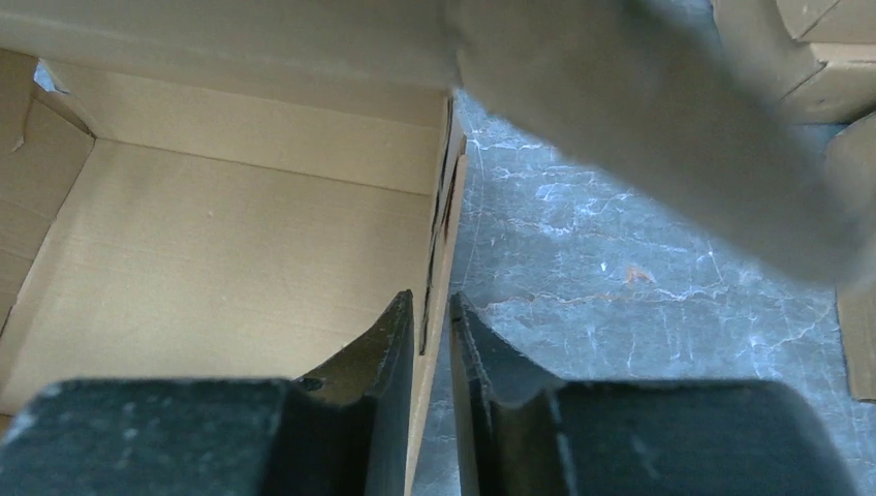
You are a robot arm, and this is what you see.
Suppose the robot wants the cardboard @ (816,23) to leave its view as fast as possible. Should it rotate the camera left or right?
left
Sweeping sideways from the photo's centre, which direction gets you to the box @ (813,76) before you hit the edge, right or left?
right
Pulling the cardboard @ (816,23) to centre it in the picture: is the trailing edge its right or left side?
right
For a person standing where the camera is and facing the same way, which hand, right or left, is farther from the box @ (813,76)?
left
